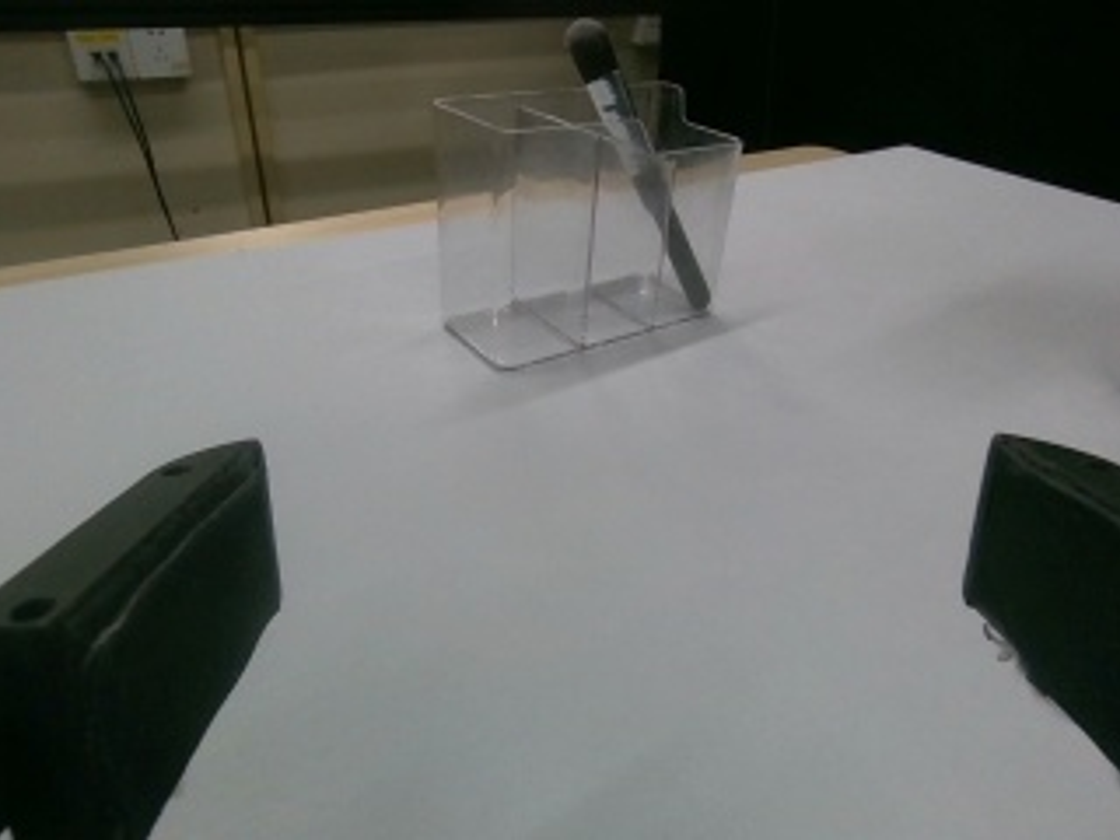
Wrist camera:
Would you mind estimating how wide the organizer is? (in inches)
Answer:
5.2 inches
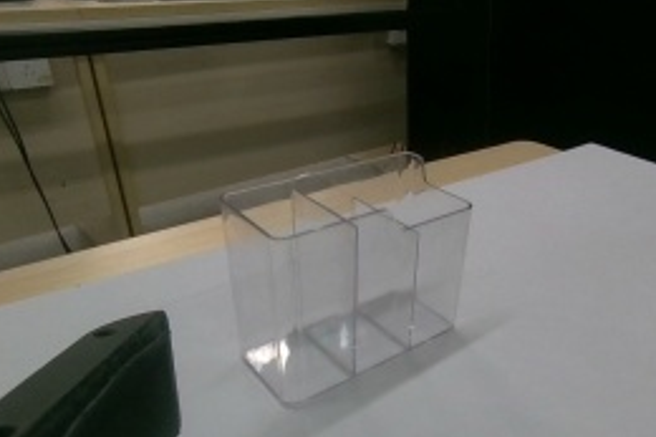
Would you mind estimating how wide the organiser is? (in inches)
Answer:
5.3 inches
